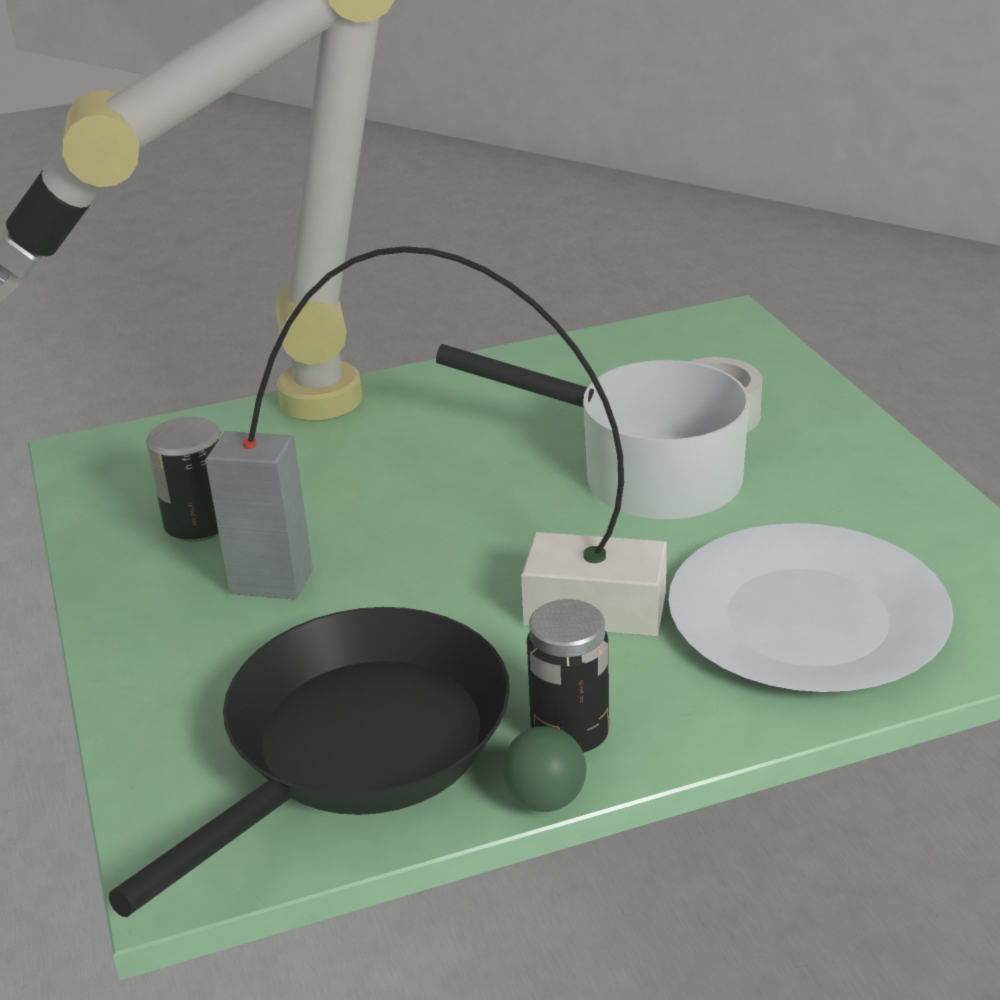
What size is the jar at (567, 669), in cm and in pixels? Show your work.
Physical span ≈ 10.9 cm
Edges: (567, 599), (567, 733)
Apparent span = 733 - 599 = 134 px
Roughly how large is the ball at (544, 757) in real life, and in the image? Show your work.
Physical span ≈ 6.5 cm
Edges: (544, 726), (544, 811)
Apparent span = 811 - 726 = 85 px
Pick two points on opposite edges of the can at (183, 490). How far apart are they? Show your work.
Physical span ≈ 12.5 cm
Edges: (183, 417), (183, 540)
Apparent span = 540 - 417 = 123 px
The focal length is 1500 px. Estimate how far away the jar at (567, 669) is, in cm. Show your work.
Depth = focal length × physical span / apparent span = 1500 × 10.9 / 134 = 122.0 cm
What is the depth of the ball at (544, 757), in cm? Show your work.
Depth = focal length × physical span / apparent span = 1500 × 6.5 / 85 = 114.7 cm
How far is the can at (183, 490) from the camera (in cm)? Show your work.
Depth = focal length × physical span / apparent span = 1500 × 12.5 / 123 = 152.4 cm
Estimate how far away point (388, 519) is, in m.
1.562
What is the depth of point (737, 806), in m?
2.352
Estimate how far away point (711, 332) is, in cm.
188.2
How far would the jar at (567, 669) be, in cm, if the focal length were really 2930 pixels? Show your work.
Depth = focal length × physical span / apparent span = 2930 × 10.9 / 134 = 238.3 cm
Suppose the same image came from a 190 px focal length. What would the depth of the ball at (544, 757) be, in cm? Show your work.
Depth = focal length × physical span / apparent span = 190 × 6.5 / 85 = 14.5 cm
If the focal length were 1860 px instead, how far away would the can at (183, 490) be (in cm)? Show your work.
Depth = focal length × physical span / apparent span = 1860 × 12.5 / 123 = 189.0 cm
